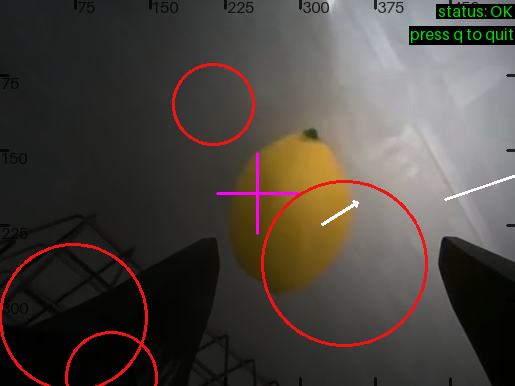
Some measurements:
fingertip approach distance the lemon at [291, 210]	0.9 centimeters
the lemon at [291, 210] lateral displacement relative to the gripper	Left 1.3 centimeters
